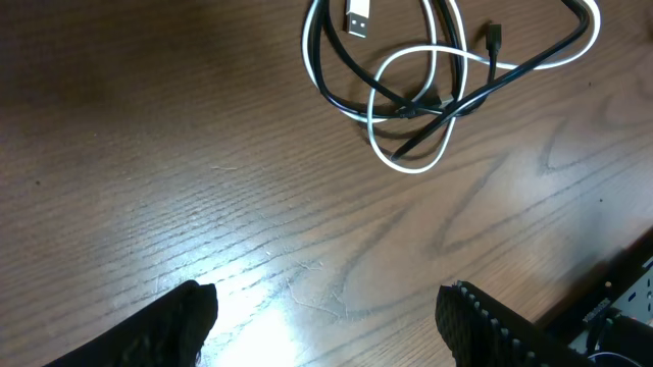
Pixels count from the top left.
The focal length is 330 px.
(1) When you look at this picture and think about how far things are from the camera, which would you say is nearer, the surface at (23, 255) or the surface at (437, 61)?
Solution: The surface at (23, 255) sits closer.
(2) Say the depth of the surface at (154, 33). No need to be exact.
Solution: It's roughly 161 millimetres from the lens.
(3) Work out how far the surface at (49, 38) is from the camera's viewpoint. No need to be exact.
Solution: 144 millimetres or so.
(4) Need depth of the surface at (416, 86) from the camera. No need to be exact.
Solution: The depth is 233 millimetres.
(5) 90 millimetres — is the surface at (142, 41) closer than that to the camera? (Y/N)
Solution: N
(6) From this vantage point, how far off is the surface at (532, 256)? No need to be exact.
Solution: About 321 millimetres from the camera.
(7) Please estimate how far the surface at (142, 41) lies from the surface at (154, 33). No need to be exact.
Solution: roughly 7 millimetres
